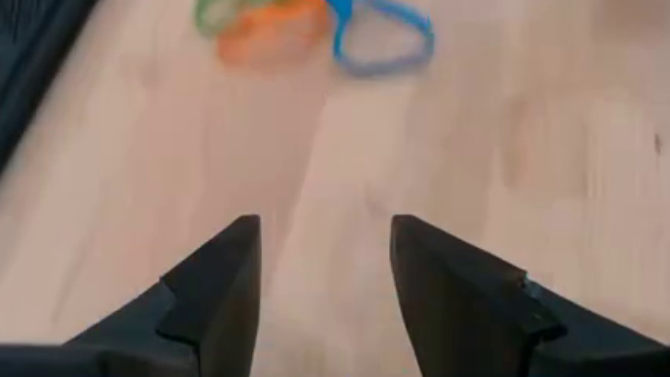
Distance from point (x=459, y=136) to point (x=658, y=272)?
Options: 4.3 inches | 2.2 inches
4.3 inches
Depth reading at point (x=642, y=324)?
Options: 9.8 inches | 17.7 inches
9.8 inches
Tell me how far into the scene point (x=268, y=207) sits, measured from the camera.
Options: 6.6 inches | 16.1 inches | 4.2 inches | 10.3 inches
10.3 inches
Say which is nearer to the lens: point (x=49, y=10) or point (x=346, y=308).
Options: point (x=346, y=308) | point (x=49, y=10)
point (x=346, y=308)
